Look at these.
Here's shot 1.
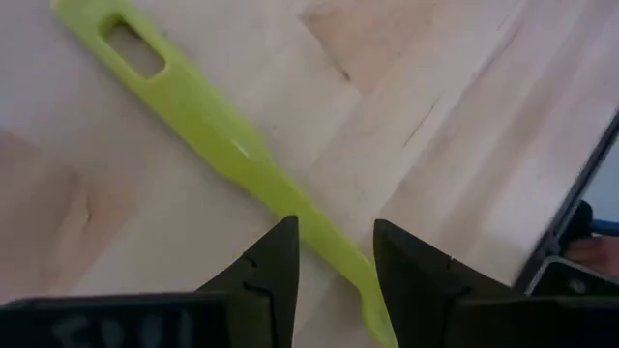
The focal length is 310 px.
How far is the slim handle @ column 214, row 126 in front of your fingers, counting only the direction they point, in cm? Roughly 1.3 centimeters
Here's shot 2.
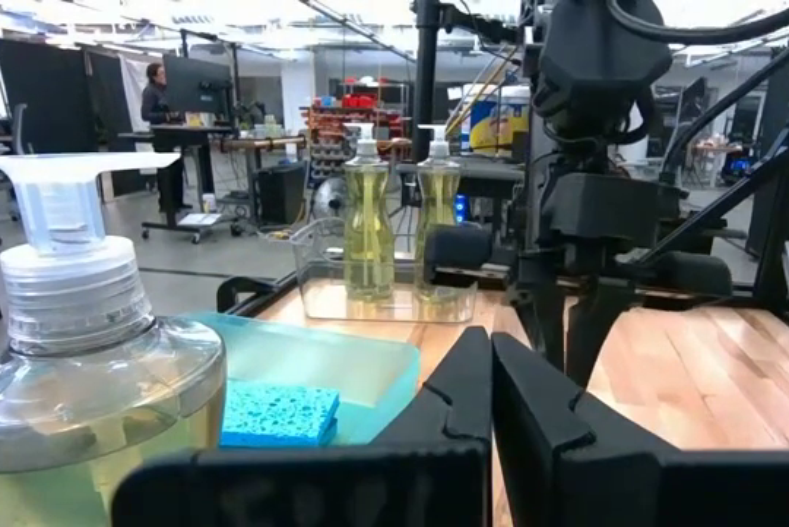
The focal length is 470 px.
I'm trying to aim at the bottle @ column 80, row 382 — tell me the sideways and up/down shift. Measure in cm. Left 10.5 centimeters, then down 1.3 centimeters
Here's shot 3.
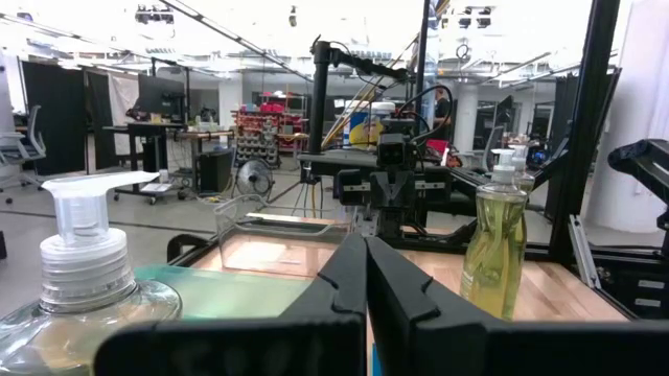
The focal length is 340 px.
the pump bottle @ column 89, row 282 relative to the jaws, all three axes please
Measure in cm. Left 10.4 centimeters, then down 2.0 centimeters, then forward 1.0 centimeters
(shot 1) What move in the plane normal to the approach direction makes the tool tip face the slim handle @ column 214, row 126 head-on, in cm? Left 4.5 centimeters, then up 3.4 centimeters
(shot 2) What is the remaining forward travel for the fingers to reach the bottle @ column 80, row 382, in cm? Roughly 0.6 centimeters
